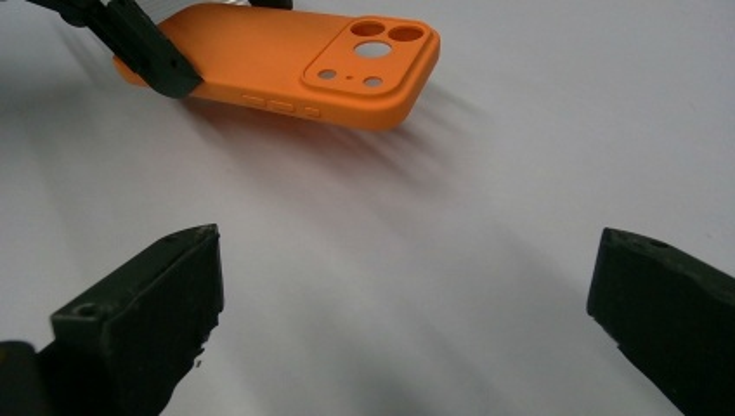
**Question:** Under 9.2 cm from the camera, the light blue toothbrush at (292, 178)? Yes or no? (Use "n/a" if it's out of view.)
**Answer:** n/a

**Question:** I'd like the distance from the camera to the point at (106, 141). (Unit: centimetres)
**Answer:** 23.2

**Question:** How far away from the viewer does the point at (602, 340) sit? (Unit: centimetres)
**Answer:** 13.5

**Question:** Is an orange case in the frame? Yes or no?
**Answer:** Yes.

